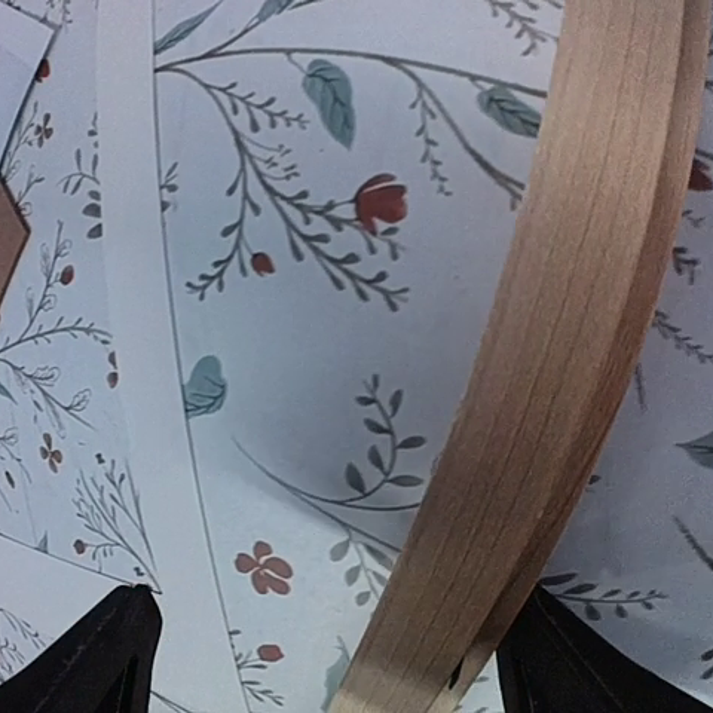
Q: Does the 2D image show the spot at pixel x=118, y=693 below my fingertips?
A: yes
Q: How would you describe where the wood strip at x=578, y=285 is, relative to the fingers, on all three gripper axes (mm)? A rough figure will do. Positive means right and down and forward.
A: (35, -69, -1)
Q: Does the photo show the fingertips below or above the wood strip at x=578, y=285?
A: below
